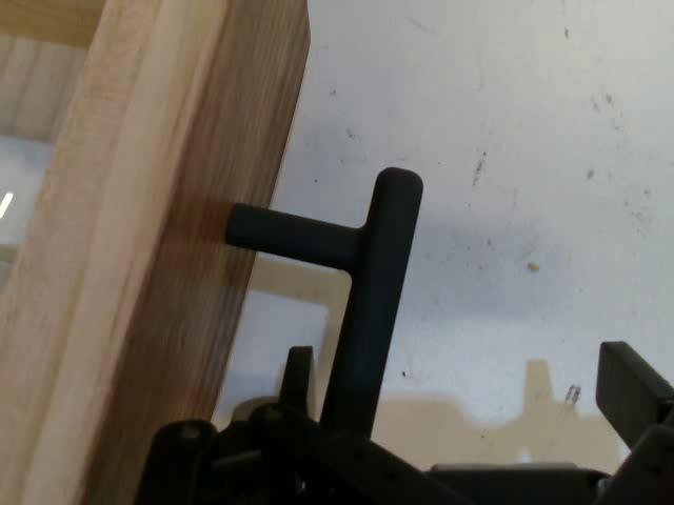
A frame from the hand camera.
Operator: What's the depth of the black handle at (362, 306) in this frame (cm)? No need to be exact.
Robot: 16 cm, roughly.
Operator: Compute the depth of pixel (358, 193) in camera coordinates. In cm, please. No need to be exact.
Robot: Roughly 26 cm from the viewpoint.
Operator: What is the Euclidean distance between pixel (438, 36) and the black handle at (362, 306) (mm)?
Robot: About 165 mm.
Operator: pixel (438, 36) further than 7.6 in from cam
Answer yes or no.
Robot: yes
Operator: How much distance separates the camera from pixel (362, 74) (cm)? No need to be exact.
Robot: It's 28 cm away.
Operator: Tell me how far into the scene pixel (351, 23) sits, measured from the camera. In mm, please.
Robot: 286 mm, roughly.
